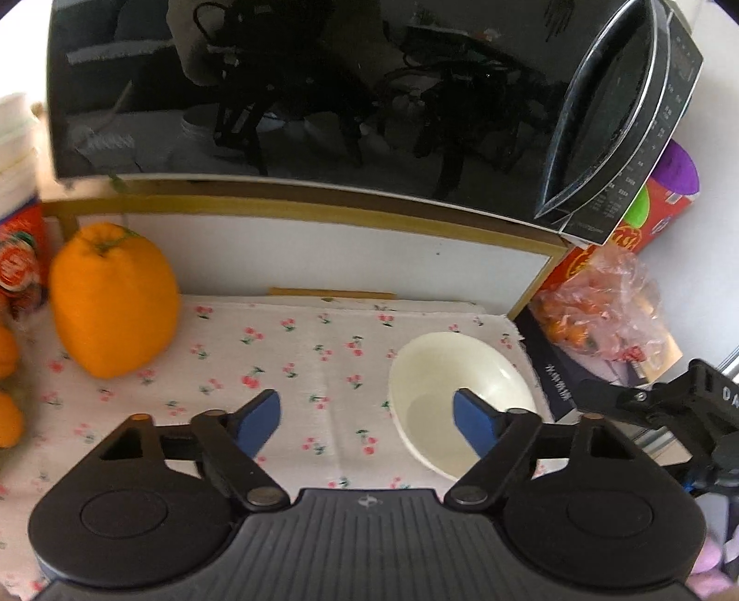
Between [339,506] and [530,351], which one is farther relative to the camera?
[530,351]

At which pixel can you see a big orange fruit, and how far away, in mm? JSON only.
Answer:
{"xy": [113, 300], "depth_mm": 146}

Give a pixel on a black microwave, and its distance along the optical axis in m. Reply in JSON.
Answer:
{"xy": [275, 91], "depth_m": 0.142}

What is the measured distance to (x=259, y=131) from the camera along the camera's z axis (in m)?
0.154

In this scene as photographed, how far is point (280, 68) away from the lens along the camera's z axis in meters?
0.134

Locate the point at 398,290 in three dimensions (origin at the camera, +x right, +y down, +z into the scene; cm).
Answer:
(2.6, -1.0, 32.0)

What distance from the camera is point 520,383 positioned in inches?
9.08

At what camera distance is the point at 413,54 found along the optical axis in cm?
14.3

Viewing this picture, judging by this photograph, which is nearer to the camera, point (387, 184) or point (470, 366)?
point (387, 184)

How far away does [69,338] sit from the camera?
142 mm

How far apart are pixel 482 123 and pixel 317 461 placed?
0.227 m

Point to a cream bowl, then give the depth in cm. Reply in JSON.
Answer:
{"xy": [429, 370], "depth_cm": 24.1}

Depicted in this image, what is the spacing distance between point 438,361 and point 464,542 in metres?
0.199

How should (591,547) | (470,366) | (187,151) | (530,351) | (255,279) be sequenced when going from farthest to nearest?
(530,351) > (255,279) > (470,366) > (187,151) > (591,547)

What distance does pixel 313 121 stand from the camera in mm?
159

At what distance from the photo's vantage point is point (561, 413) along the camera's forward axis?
446 mm

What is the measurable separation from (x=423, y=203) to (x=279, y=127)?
158 mm

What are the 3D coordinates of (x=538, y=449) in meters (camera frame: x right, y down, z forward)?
(0.047, 0.040, 0.080)

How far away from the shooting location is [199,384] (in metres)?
0.201
